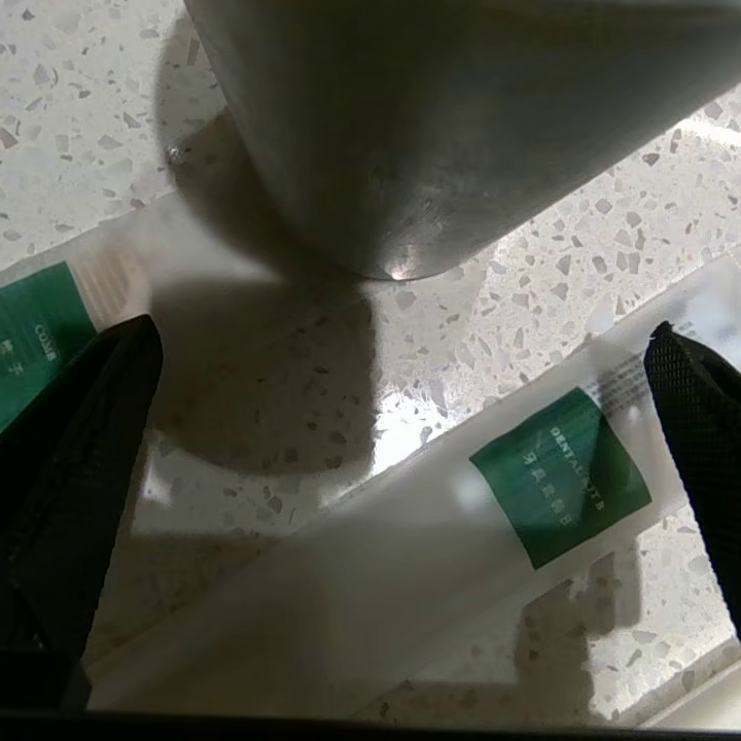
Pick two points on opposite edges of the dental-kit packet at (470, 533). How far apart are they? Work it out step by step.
Actual size ≈ 3.8 cm
Endpoints: (419, 449), (516, 610)
Size in the image = √((516 − 419)² + (610 − 449)²) = 188 px
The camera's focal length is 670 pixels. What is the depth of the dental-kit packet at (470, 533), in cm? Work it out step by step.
Distance from the camera = focal length × actual size / size in the image = 670 × 3.8 / 188 = 13.5 cm
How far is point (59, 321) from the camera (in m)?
0.140
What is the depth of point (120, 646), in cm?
13.6
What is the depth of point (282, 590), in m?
0.135
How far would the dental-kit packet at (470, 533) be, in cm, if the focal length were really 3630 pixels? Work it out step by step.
Distance from the camera = focal length × actual size / size in the image = 3630 × 3.8 / 188 = 73.4 cm
